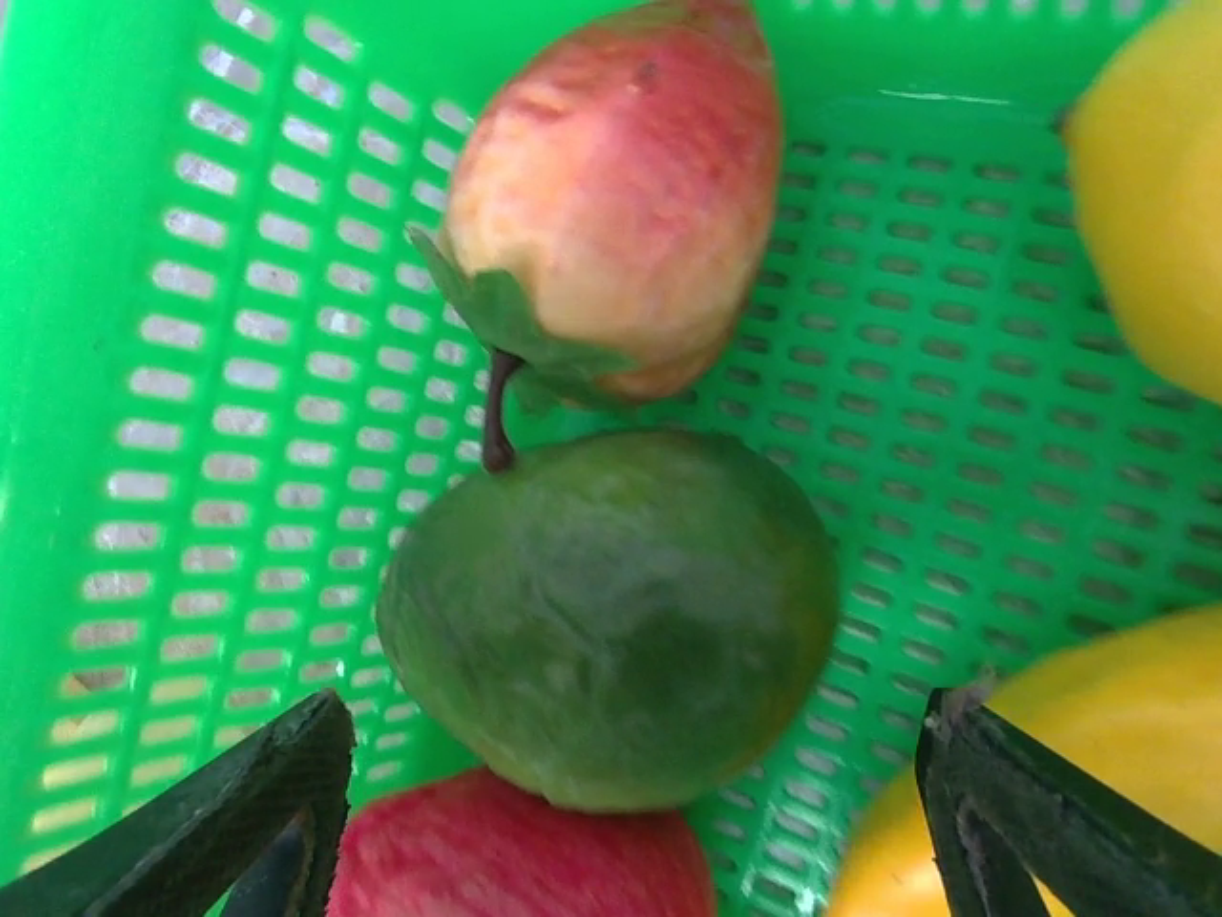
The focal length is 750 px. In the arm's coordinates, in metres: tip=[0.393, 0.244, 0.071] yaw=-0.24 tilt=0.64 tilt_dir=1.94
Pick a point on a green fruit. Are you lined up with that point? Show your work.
Green fruit: at (611, 612)
Spot straight below the gripper: (653, 718)
Gap right in the picture: about -0.005 m
Gap up in the picture: about 0.015 m
Picture right, in the arm's axes = (cos(yaw), sin(yaw)) = (cos(-0.24), sin(-0.24)) = (0.971, -0.238)
Picture up, in the arm's axes = (-sin(yaw), cos(yaw)) = (0.238, 0.971)
Move = gap right * picture right + gap up * picture up = -0.005 * (0.971, -0.238) + 0.015 * (0.238, 0.971) = (-0.001, 0.016) m
Target = tip + move = (0.393, 0.244) + (-0.001, 0.016) = (0.392, 0.260) m
Length of the move = sqrt((-0.001)^2 + 0.016^2) = 0.016 m
Lined up (within 0.02 m)? 0.016 < 0.02, so yes
